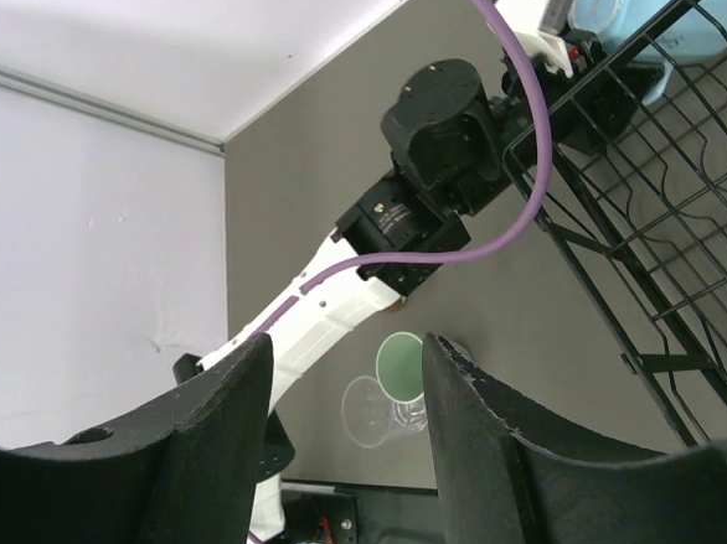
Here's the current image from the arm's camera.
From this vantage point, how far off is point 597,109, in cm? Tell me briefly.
Roughly 36.5 centimetres from the viewpoint.

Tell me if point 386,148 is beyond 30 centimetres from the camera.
yes

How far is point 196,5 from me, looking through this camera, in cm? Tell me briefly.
Approximately 75.7 centimetres.

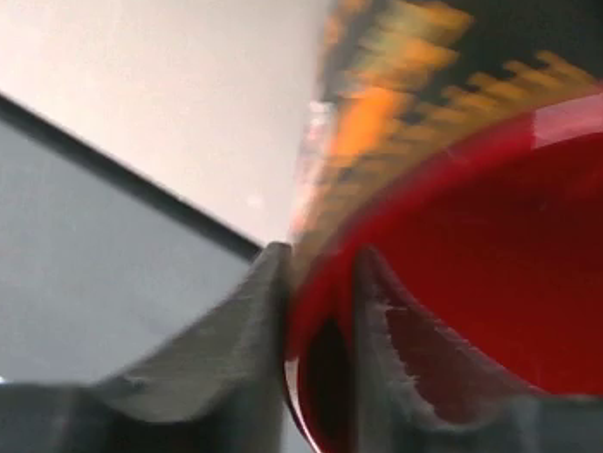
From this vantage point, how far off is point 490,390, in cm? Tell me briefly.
Roughly 7.6 centimetres from the viewpoint.

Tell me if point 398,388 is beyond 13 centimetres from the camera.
no

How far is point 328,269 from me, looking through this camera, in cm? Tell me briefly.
Approximately 10.8 centimetres.

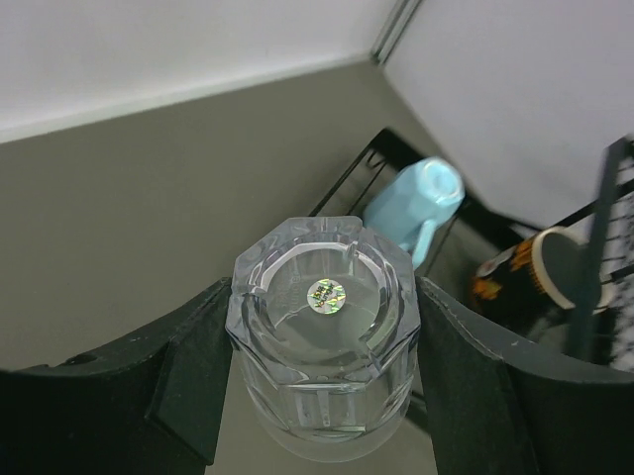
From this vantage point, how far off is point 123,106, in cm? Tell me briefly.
Roughly 48.8 centimetres from the viewpoint.

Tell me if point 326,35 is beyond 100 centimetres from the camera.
no

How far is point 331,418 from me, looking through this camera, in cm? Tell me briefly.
Approximately 12.2 centimetres.

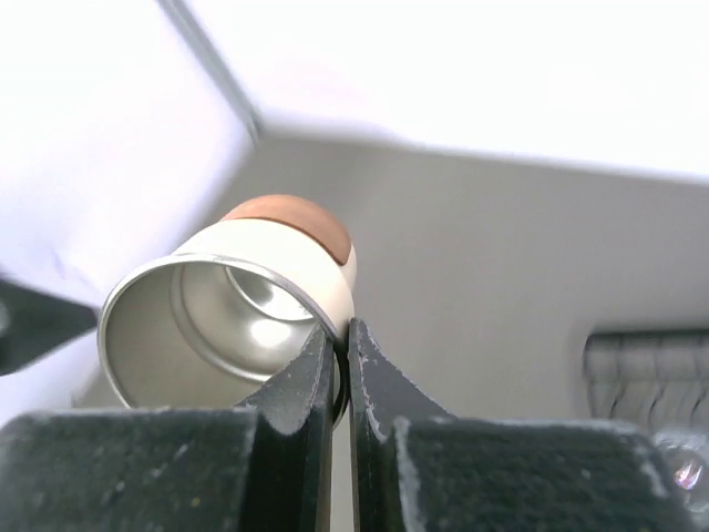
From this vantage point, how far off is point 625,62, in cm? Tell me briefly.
Roughly 50.4 centimetres from the viewpoint.

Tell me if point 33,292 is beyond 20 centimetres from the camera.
yes

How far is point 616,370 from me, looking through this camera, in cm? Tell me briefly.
Approximately 46.9 centimetres.

